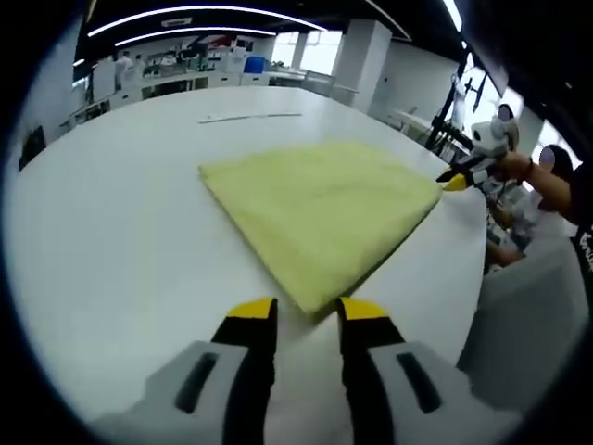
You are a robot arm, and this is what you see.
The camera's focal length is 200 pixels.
Prompt: What's the distance to pixel (184, 206) from the camera position?
A) 64 millimeters
B) 307 millimeters
C) 108 millimeters
D) 183 millimeters
Response: D)

Prompt: Please estimate how far pixel (352, 84) lies from pixel (184, 206).
A) 10131 millimeters
B) 4652 millimeters
Response: B)

Prompt: How much depth separates pixel (197, 194) from pixel (352, 84)?
A) 3347 millimeters
B) 5678 millimeters
Response: A)

